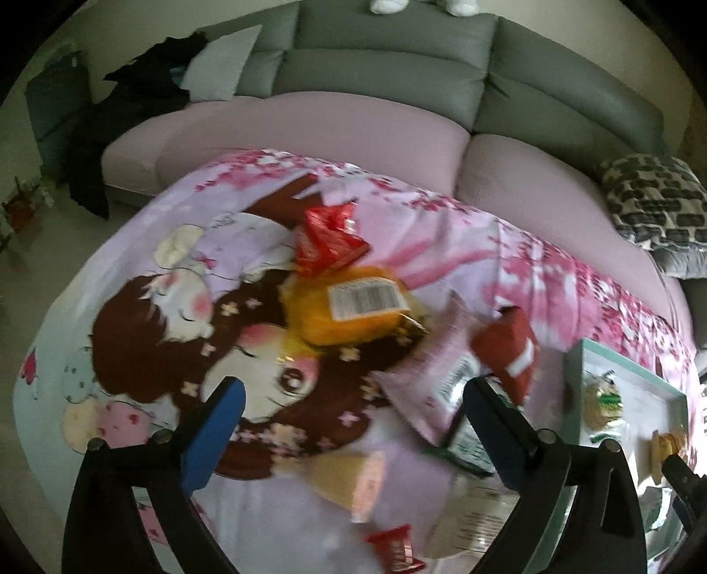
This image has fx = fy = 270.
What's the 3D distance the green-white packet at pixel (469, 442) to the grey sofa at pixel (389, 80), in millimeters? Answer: 945 millimeters
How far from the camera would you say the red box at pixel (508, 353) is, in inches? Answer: 6.2 inches
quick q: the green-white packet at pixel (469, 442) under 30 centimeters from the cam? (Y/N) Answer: Y
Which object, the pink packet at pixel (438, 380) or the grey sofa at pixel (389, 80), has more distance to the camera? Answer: The grey sofa
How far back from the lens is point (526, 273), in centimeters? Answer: 25.5 centimeters
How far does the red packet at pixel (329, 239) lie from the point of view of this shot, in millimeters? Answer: 206 millimeters
